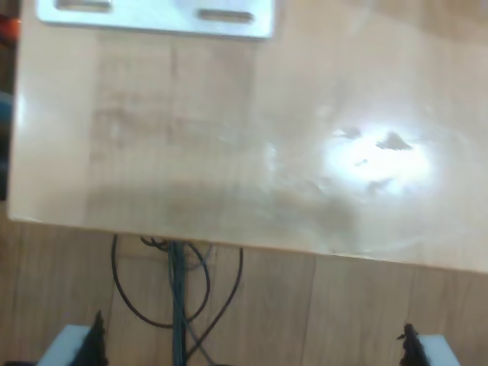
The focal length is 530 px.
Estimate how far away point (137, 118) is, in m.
0.302
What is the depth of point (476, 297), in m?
1.077
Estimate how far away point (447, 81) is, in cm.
29.6
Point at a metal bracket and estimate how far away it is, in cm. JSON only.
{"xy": [155, 18], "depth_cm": 29.4}
